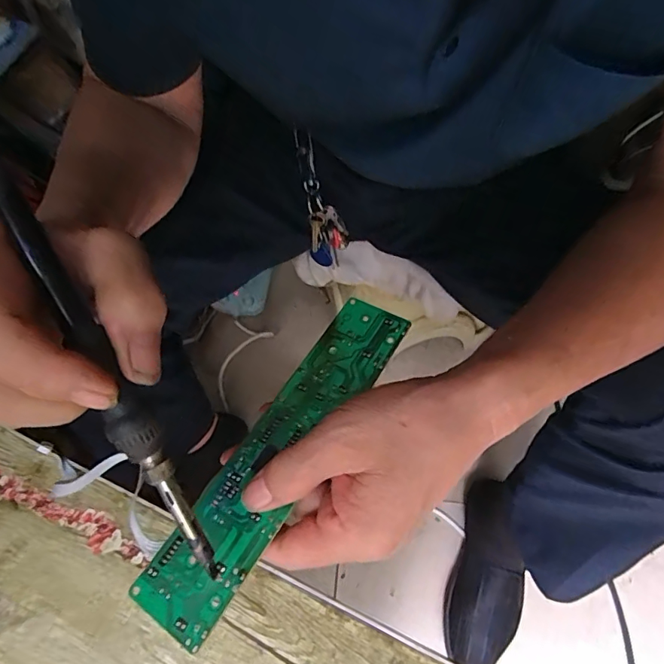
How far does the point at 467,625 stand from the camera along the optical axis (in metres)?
0.628

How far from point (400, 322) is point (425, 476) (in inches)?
4.28

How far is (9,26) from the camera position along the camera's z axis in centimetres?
66.9

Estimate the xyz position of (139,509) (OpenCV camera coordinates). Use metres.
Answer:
(-0.133, 0.123, 0.319)

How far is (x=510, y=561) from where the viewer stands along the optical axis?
25.32 inches

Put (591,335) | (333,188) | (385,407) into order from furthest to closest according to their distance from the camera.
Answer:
(333,188), (591,335), (385,407)

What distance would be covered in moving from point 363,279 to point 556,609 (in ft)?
1.821

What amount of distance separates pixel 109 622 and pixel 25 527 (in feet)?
0.298

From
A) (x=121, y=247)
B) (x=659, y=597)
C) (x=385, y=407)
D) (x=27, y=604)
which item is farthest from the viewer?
(x=659, y=597)

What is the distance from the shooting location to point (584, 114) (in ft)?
0.900

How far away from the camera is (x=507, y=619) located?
631mm

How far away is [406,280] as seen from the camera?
2.042 ft

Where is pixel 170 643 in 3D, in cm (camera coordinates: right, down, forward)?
(-9.8, 19.0, 28.1)

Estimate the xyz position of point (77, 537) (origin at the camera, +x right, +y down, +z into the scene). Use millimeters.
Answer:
(-171, 139, 311)

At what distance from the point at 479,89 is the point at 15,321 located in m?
0.277

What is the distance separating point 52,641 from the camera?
0.932 feet

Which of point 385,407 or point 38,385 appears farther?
point 385,407

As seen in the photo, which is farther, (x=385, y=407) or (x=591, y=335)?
(x=591, y=335)

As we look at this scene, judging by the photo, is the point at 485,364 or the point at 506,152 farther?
the point at 506,152

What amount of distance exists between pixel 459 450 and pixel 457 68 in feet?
0.750

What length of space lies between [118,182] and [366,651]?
1.091 ft

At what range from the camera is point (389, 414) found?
0.218 m

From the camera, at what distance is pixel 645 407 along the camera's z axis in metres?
0.306
